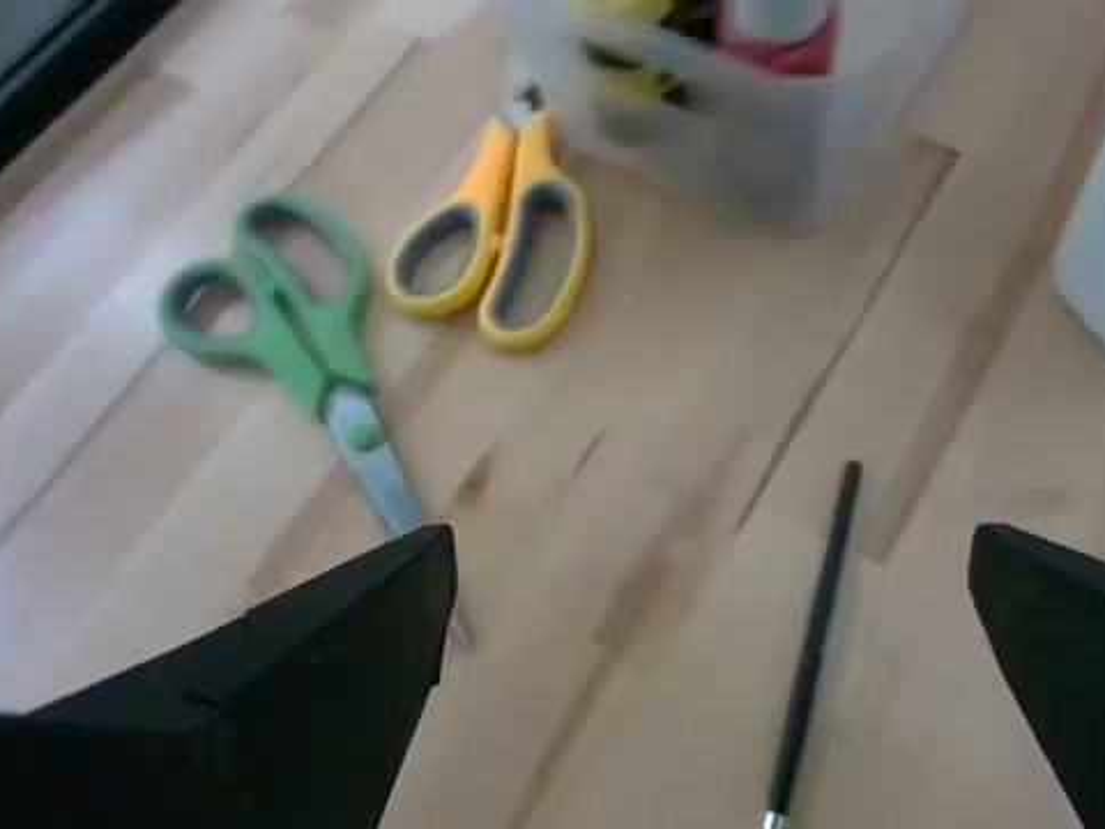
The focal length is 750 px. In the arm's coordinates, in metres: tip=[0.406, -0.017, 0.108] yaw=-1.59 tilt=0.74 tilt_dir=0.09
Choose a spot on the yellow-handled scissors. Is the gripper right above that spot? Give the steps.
Yellow-handled scissors: at (516, 192)
Going straight down, the gripper lands at: (723, 641)
Error right in the picture ~ -0.073 m
Error up in the picture ~ 0.166 m
Picture right, in the arm's axes = (cos(yaw), sin(yaw)) = (cos(-1.59), sin(-1.59)) = (-0.019, -1.000)
Picture up, in the arm's axes = (-sin(yaw), cos(yaw)) = (1.000, -0.019)
Move = error right * picture right + error up * picture up = -0.073 * (-0.019, -1.000) + 0.166 * (1.000, -0.019) = (0.167, 0.070) m
Target = tip + move = (0.406, -0.017) + (0.167, 0.070) = (0.573, 0.053) m
Distance to move = sqrt(0.167**2 + 0.070**2) = 0.181 m
Lined up (within 0.02 m)? 0.181 >= 0.02, so no
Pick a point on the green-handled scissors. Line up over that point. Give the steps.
Green-handled scissors: at (302, 337)
Going straight down, the gripper lands at: (723, 641)
Error right in the picture ~ -0.152 m
Error up in the picture ~ 0.109 m
Picture right, in the arm's axes = (cos(yaw), sin(yaw)) = (cos(-1.59), sin(-1.59)) = (-0.019, -1.000)
Picture up, in the arm's axes = (-sin(yaw), cos(yaw)) = (1.000, -0.019)
Move = error right * picture right + error up * picture up = -0.152 * (-0.019, -1.000) + 0.109 * (1.000, -0.019) = (0.112, 0.150) m
Target = tip + move = (0.406, -0.017) + (0.112, 0.150) = (0.518, 0.133) m
Distance to move = sqrt(0.112**2 + 0.150**2) = 0.187 m
Lined up to begin with (within 0.02 m)? 0.187 >= 0.02, so no
